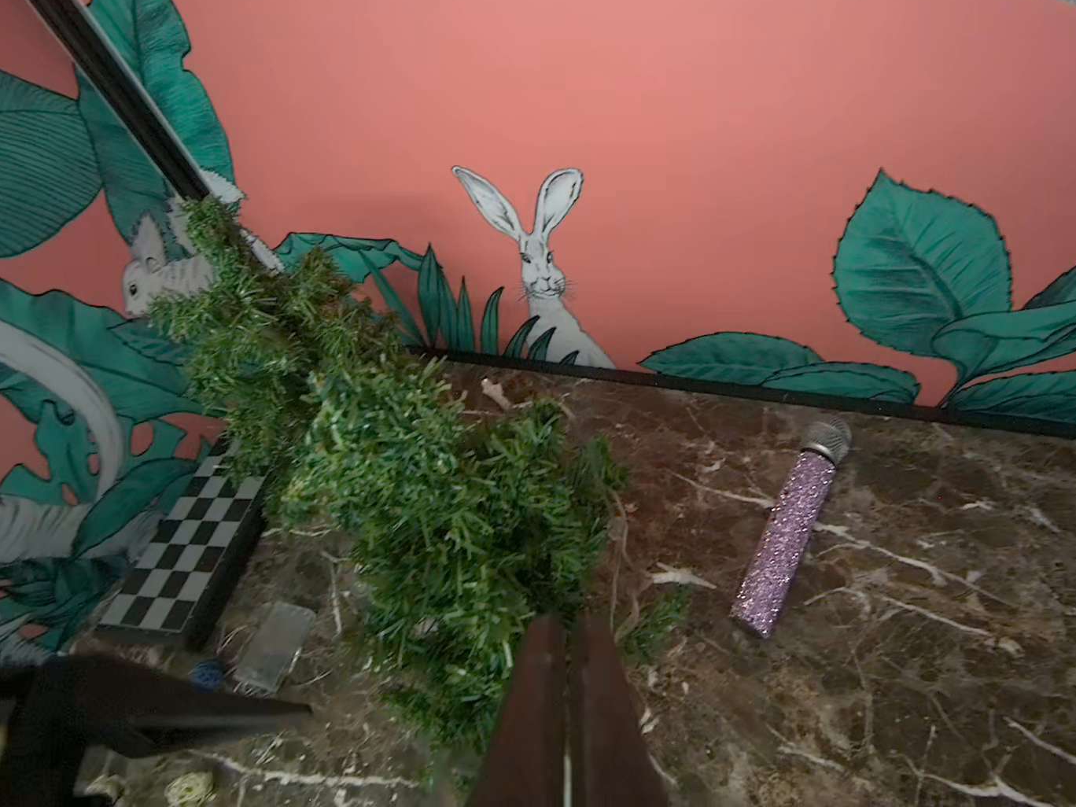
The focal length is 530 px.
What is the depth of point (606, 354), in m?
0.78
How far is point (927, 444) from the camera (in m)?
0.58
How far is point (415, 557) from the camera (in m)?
0.28
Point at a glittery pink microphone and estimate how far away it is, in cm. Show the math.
Location: (825, 441)
Endpoints: (747, 627), (836, 419)
Apparent size = √((836 - 747)² + (627 - 419)²) = 226 px
Physical size ≈ 22.6 cm
Distance = focal length · physical size / apparent size = 530 · 22.6 / 226 = 53.0 cm
